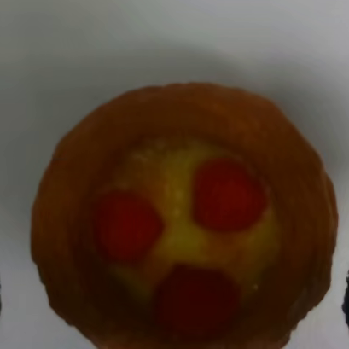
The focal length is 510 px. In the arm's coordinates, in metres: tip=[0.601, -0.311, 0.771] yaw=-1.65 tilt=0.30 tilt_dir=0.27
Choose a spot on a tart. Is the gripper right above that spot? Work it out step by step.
Tart: at (183, 217)
Going straight down, the gripper lands at: (180, 279)
Offset right in the picture: about 0.001 m
Offset up in the picture: about 0.015 m
Picture right, in the arm's axes = (cos(yaw), sin(yaw)) = (cos(-1.65), sin(-1.65)) = (-0.079, -0.997)
Picture up, in the arm's axes = (-sin(yaw), cos(yaw)) = (0.997, -0.079)
Move = offset right * picture right + offset up * picture up = 0.001 * (-0.079, -0.997) + 0.015 * (0.997, -0.079) = (0.015, -0.002) m
Goal = tip + move = (0.601, -0.311) + (0.015, -0.002) = (0.616, -0.313) m
Distance to move = sqrt(0.015^2 + (-0.002)^2) = 0.015 m
Lined up (within 0.02 m)? 0.015 < 0.02, so yes
